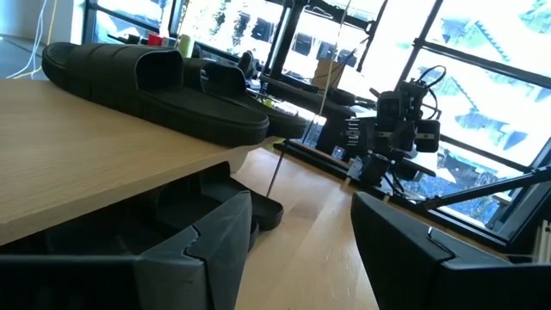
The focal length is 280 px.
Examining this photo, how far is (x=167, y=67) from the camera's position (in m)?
0.32

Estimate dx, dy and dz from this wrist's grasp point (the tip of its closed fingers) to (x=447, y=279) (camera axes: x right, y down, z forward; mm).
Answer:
(24, 6, -53)

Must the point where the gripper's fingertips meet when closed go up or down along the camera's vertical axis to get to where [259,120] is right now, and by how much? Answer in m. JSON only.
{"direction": "up", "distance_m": 0.057}

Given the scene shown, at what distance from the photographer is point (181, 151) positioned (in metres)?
0.24

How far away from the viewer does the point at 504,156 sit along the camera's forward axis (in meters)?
2.66

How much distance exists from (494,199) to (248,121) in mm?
751

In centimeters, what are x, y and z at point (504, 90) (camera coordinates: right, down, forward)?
(208.6, -61.9, 254.2)

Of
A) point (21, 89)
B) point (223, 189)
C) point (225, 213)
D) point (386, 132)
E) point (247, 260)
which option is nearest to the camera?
point (225, 213)

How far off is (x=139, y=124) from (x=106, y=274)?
256mm

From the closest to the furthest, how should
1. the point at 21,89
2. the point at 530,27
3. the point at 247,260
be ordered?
the point at 21,89 → the point at 247,260 → the point at 530,27

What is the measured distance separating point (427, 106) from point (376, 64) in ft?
7.83

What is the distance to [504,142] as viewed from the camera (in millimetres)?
2635

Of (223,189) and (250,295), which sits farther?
(223,189)

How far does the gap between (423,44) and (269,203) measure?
2.82 m

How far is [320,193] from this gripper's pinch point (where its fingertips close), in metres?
0.53

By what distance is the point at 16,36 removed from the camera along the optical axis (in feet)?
11.23

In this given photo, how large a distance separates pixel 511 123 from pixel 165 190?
3.24 m

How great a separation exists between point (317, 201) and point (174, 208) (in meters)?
0.31

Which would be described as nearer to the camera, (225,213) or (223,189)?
(225,213)

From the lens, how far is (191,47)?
2618 mm

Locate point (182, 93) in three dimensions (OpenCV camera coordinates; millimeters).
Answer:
(-107, -73, 314)

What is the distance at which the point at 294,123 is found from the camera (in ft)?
1.12

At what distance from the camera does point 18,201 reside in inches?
5.02

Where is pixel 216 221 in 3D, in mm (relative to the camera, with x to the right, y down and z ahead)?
(-17, 18, 77)

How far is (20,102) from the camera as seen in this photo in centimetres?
22.3

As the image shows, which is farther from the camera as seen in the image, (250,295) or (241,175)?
(241,175)

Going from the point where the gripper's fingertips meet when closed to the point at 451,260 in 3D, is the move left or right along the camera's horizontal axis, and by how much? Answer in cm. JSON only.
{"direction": "right", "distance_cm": 2.7}
